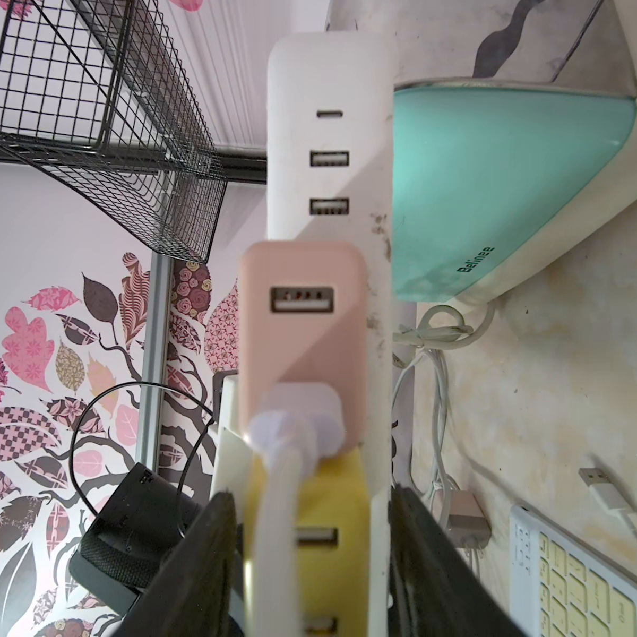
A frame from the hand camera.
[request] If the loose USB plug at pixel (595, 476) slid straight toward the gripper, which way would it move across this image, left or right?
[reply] left
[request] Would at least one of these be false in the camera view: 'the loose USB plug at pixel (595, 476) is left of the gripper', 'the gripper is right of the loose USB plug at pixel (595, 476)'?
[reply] yes
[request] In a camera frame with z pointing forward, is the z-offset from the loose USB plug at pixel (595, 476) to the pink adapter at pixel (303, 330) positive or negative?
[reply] negative
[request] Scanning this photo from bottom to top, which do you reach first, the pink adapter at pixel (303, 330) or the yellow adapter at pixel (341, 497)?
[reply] the yellow adapter
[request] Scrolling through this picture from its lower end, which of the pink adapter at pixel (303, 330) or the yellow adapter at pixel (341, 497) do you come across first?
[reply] the yellow adapter
